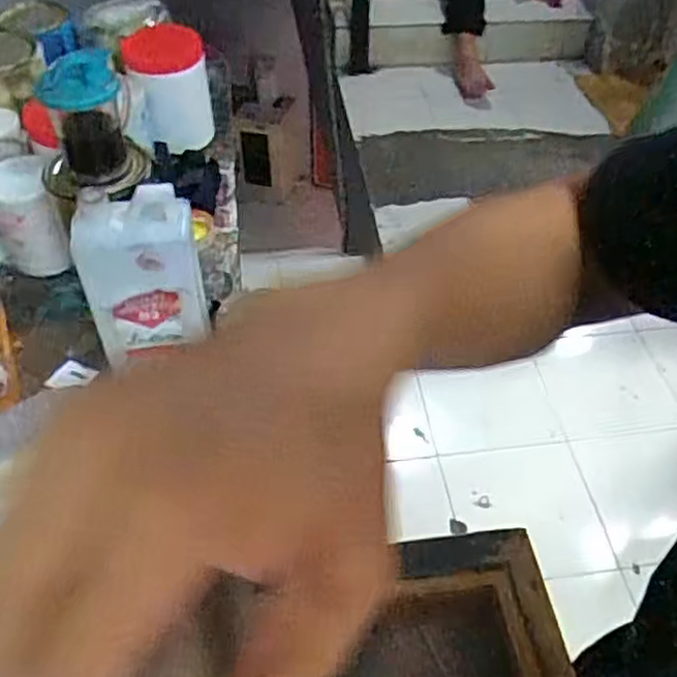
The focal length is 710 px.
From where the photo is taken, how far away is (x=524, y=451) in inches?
63.43

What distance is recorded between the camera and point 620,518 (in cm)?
167.6

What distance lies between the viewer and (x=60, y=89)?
662 millimetres

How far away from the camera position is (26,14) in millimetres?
956

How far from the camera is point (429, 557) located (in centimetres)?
46.0

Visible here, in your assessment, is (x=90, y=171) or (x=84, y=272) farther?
(x=90, y=171)

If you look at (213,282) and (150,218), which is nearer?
(150,218)

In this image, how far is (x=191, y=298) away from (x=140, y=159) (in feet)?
0.65

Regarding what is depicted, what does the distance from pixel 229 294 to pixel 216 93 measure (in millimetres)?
504

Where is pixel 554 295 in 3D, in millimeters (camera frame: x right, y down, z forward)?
(108, -22, 352)

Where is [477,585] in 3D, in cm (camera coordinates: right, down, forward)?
(8.7, 15.4, 44.8)

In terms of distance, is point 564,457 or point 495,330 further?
point 564,457

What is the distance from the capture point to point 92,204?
0.57m

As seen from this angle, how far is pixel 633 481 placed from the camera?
1650 mm

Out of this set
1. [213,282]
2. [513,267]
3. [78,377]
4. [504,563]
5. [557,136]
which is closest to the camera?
[513,267]

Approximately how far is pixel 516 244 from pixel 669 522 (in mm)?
1566

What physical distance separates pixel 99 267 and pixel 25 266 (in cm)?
28.4

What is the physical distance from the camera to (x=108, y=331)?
647 mm

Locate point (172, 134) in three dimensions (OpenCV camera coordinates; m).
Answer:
(-0.218, -0.267, 0.934)

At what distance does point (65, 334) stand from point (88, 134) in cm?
22.9

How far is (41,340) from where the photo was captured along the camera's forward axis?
2.603ft

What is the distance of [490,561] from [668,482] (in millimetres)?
1379

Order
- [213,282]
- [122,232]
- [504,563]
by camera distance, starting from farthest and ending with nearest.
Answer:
1. [213,282]
2. [122,232]
3. [504,563]
